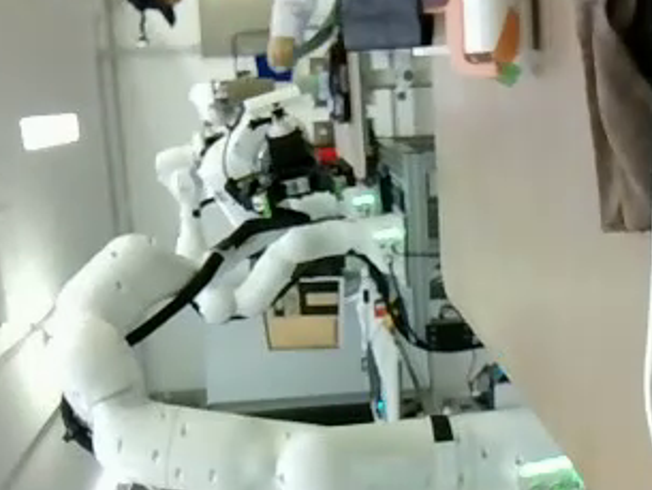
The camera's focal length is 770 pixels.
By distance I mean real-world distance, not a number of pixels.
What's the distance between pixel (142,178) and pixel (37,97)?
Around 1.2 m.

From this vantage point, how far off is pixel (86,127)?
About 5.2 m from the camera.

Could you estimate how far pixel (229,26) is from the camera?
It's 5.1 m away.

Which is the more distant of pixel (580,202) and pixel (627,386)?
The more distant is pixel (580,202).

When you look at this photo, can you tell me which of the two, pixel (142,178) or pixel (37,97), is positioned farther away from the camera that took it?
The more distant is pixel (142,178).

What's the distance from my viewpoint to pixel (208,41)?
Depth: 5.1 m.

